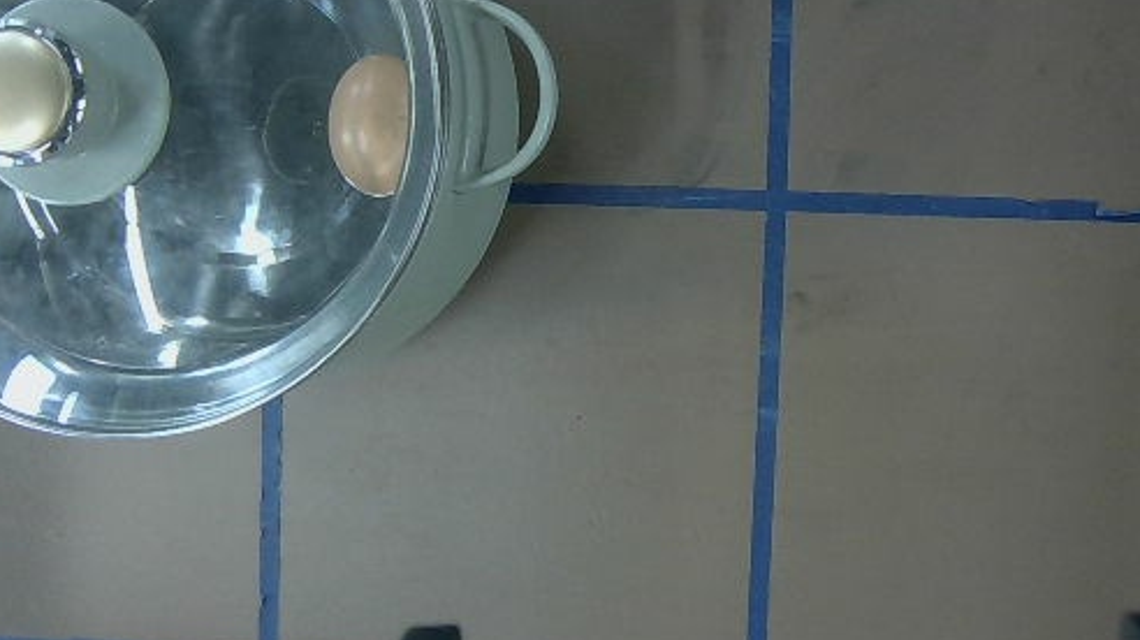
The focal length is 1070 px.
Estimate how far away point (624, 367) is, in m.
0.52
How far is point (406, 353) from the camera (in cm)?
52.3
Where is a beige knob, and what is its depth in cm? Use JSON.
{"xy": [15, 84], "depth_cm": 31.6}
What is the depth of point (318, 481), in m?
0.53
